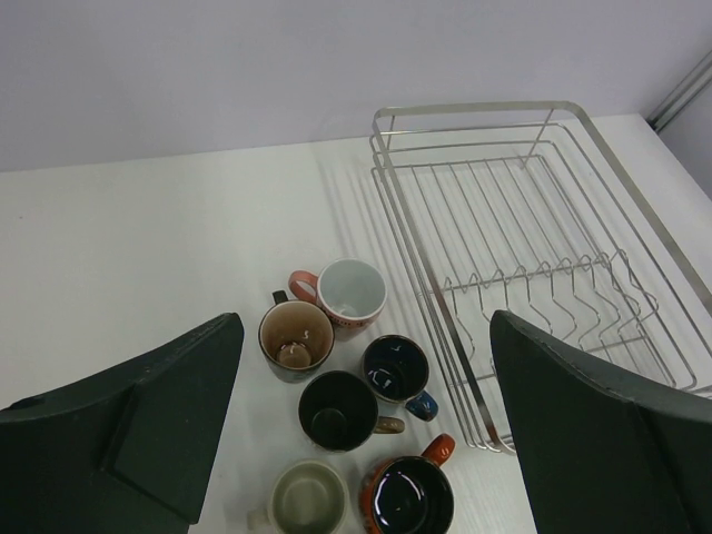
Input: nearer the camera? the mugs at <352, 290> or the rack at <480, 108>
Options: the mugs | the rack
Output: the mugs
Input: How far into the scene is point <62, 158>, counting from the camera?
Options: 40.1 inches | 20.3 inches
Output: 20.3 inches
Input: I need to know: is point <134, 411> over 8 inches from the camera?
Options: Yes | No
Output: No
